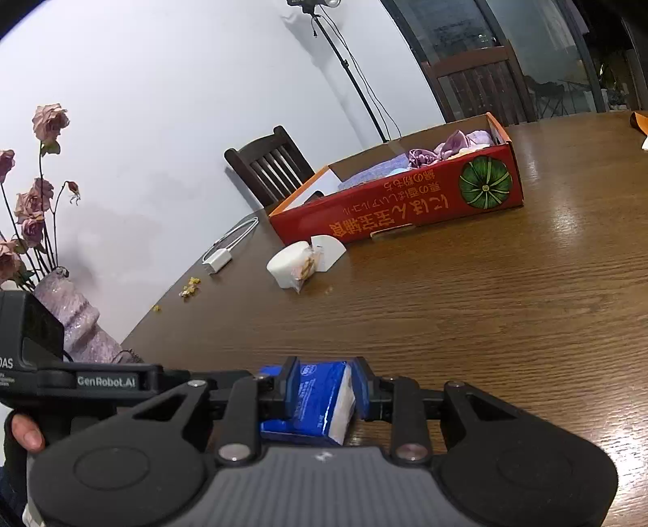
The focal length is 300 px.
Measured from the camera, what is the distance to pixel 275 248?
1.728 ft

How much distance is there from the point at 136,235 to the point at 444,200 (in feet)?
2.415

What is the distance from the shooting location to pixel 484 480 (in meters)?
0.042

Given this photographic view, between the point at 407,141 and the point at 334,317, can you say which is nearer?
the point at 334,317

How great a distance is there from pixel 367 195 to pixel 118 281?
0.645 meters

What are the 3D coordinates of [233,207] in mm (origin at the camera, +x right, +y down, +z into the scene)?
(-310, -291, 966)

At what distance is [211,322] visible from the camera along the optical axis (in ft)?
1.348

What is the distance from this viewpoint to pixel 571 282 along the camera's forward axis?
160 millimetres

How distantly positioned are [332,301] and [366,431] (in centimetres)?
15.7

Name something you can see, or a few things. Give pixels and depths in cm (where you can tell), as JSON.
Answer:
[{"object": "brown wood-grain table", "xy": [506, 324], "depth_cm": 17.0}, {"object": "blue plastic-wrapped pocket tissue pack", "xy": [320, 401]}, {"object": "red cardboard box", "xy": [405, 211], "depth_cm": 32.0}]

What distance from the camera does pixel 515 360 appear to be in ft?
0.485

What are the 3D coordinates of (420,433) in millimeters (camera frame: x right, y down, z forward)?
(23, 34, 64)

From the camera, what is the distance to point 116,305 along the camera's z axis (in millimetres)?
616

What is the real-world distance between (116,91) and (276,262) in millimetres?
837

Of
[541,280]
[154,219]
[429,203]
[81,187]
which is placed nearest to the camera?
[541,280]

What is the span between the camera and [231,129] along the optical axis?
972mm

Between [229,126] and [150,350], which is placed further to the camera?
[229,126]

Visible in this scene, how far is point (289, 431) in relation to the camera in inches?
5.14
